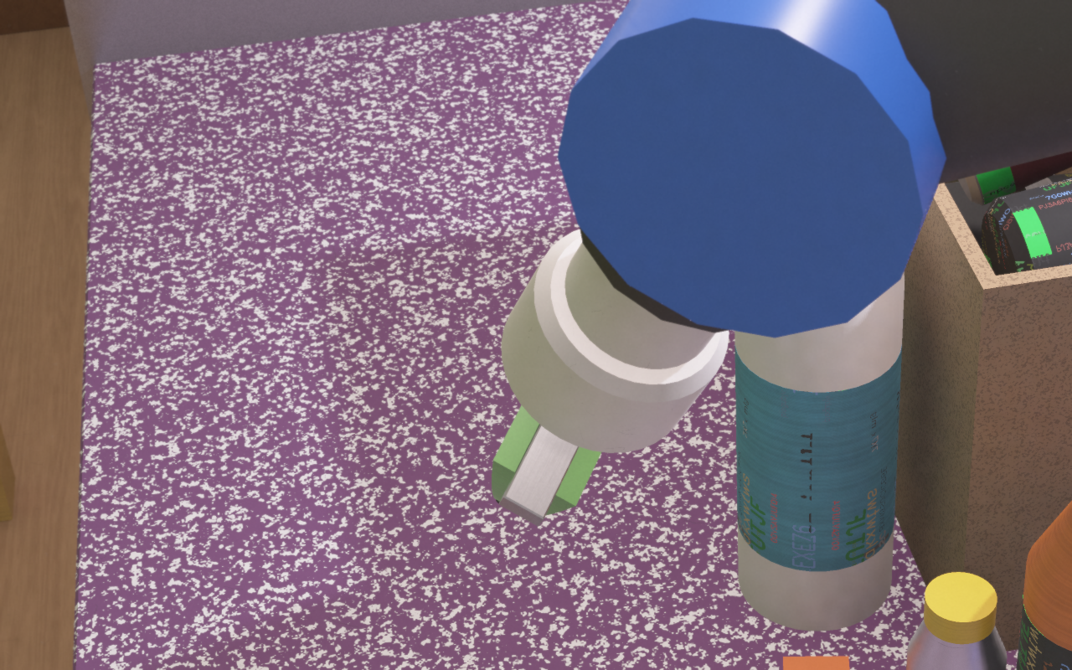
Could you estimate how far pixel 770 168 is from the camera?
21.64 inches

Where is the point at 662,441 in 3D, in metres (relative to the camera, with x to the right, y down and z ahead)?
(0.068, 0.057, 1.215)

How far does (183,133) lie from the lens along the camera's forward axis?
1.493 m

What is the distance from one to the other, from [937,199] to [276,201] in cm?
54.7

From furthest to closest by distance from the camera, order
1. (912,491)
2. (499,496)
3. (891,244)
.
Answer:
(912,491) > (499,496) > (891,244)

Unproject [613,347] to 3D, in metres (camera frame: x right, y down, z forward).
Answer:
(0.023, 0.004, 0.665)

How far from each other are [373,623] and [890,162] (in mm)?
634

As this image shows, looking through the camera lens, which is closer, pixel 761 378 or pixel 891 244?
pixel 891 244

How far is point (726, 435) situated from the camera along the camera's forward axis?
1.215 metres

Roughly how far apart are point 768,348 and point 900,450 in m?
0.155

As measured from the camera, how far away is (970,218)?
3.819 ft

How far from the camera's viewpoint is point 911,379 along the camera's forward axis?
3.551ft

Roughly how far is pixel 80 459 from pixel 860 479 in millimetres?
445

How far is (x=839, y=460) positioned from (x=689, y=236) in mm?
476

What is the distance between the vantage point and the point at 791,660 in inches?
40.97

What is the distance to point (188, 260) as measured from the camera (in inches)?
54.26

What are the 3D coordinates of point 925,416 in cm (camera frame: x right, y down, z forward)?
(18.4, 3.9, 106.6)

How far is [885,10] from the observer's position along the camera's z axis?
1.793 feet

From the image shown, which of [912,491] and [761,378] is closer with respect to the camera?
[761,378]

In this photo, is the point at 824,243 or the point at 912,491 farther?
the point at 912,491

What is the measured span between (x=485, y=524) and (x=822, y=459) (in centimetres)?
21.7

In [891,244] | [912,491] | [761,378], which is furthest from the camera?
[912,491]

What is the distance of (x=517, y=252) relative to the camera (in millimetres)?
1362
